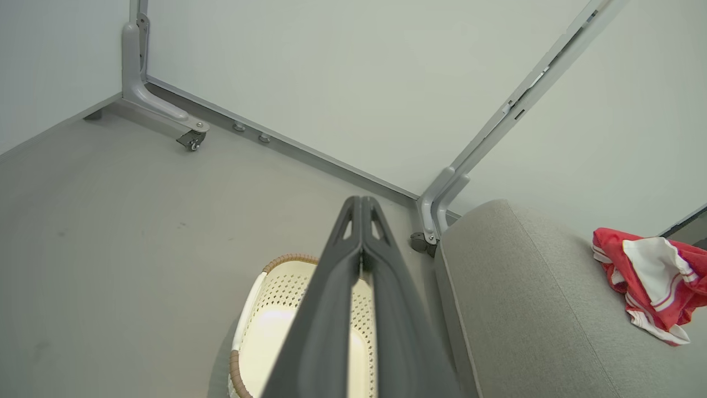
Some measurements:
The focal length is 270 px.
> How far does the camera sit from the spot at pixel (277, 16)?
63.8 centimeters
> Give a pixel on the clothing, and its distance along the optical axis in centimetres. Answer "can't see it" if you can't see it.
(653, 276), 46.8 centimeters
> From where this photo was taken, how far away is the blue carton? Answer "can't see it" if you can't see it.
can't see it
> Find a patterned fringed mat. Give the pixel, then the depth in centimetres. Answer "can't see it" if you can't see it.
can't see it
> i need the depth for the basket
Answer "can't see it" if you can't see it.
54.2 centimeters
